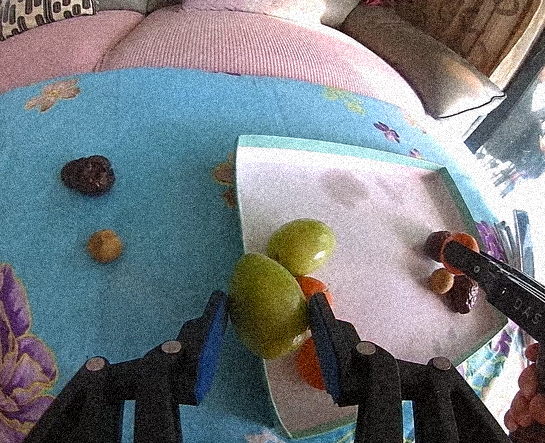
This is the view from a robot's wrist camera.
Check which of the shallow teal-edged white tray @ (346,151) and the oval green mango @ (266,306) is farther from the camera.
the shallow teal-edged white tray
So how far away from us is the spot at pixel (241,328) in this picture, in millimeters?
110 millimetres
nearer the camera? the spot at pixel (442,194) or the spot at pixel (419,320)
the spot at pixel (419,320)
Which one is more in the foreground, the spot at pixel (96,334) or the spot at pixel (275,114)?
the spot at pixel (96,334)
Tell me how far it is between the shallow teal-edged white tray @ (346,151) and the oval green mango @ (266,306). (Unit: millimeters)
199 millimetres
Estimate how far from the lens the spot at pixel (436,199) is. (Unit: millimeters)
303 millimetres
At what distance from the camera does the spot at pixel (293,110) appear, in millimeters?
311 millimetres
